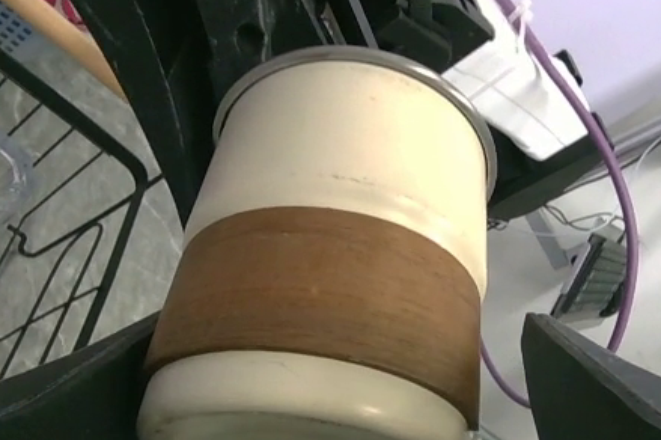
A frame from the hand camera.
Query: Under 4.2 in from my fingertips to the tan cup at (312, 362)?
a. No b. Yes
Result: b.
